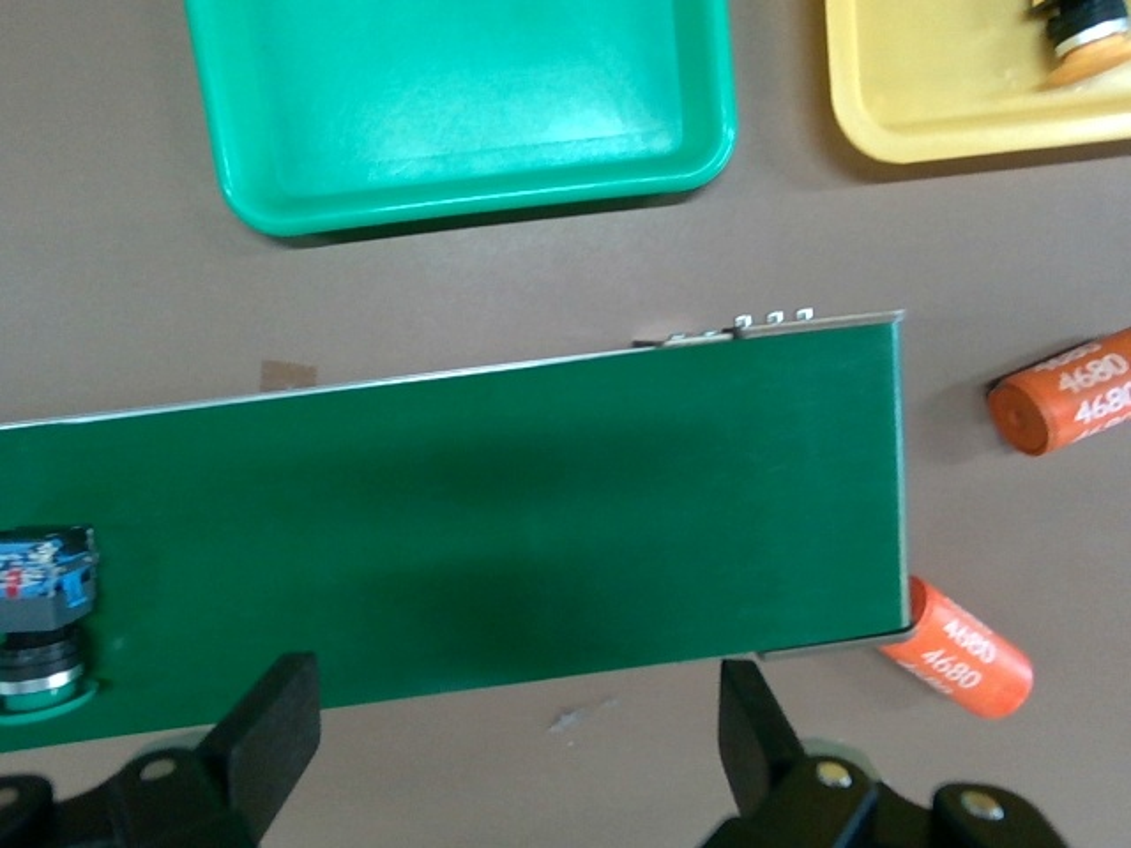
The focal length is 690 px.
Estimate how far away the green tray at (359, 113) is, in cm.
33.1
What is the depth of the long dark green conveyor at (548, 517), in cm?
31.7
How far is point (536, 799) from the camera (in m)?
0.411
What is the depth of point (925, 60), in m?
0.356
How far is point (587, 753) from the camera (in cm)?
40.8
